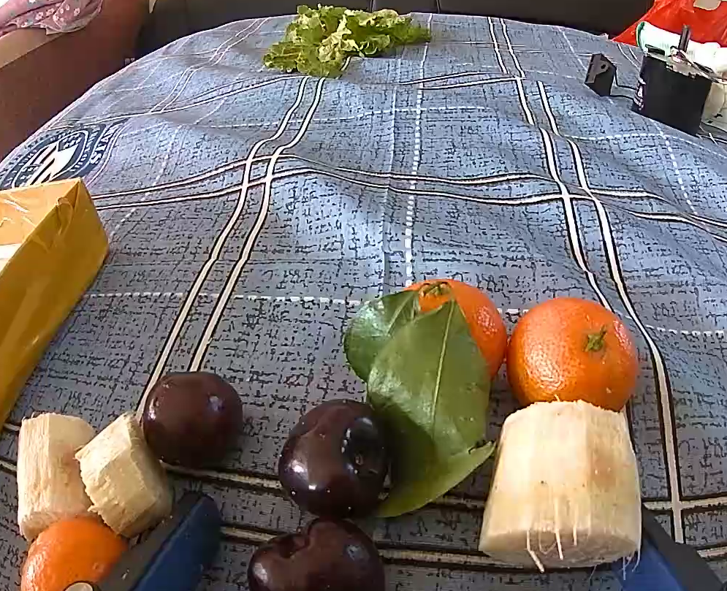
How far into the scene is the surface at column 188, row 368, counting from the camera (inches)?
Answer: 5.7 in
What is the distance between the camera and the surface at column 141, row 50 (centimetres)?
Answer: 130.9 cm
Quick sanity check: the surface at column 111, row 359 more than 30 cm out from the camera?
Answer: No
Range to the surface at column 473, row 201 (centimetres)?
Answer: 19.1 cm
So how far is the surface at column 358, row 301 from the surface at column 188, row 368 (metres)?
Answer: 0.063 m
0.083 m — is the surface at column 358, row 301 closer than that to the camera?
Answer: No
